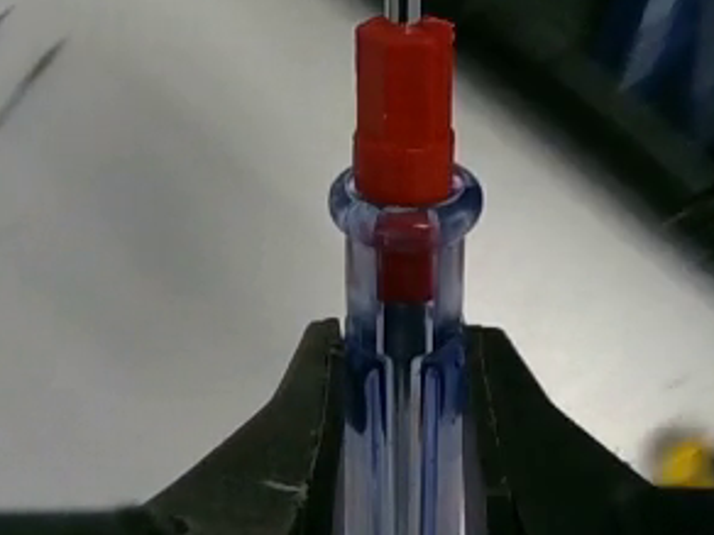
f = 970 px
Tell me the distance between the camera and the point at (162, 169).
30.6 centimetres
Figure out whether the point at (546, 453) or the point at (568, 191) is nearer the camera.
the point at (546, 453)
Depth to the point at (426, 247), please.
12.2 centimetres
